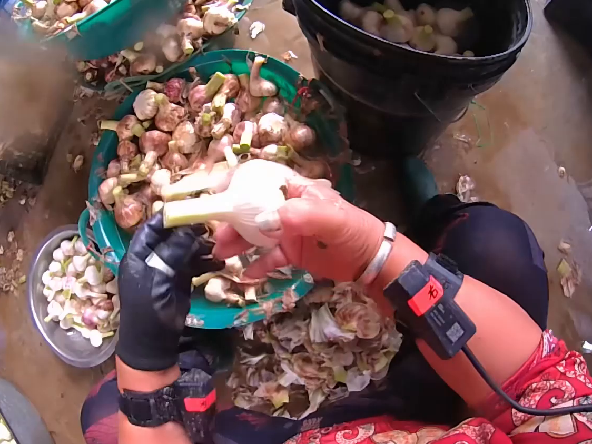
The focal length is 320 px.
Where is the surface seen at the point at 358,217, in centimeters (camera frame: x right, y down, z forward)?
(4.6, -0.4, 23.4)

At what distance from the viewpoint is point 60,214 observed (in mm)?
808

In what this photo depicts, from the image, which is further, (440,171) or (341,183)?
(440,171)

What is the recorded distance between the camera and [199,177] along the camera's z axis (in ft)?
0.920

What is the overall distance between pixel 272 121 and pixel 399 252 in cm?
43.3

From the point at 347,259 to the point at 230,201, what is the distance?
9.7cm

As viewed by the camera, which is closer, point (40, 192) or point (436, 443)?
point (436, 443)

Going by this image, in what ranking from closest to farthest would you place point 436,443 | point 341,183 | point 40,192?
point 436,443
point 341,183
point 40,192

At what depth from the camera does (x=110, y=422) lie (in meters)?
0.263

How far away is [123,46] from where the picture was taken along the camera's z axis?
1.930 feet

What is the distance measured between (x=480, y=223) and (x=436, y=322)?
0.150 metres

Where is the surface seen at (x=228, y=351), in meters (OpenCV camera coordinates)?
(-0.148, 0.288, 0.670)

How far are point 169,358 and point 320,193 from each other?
201mm

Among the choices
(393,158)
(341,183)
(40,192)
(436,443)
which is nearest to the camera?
(436,443)

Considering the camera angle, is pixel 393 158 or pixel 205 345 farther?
pixel 393 158

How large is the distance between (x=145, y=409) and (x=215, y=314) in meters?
0.332

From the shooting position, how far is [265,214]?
0.691ft

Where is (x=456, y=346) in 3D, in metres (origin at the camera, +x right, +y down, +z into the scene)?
(0.109, 0.083, 0.188)

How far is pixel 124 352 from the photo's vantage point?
0.240 meters

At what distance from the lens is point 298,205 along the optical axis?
0.215m

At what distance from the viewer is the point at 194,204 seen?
0.736ft

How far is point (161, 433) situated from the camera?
0.234 m

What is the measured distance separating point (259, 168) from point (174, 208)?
70mm
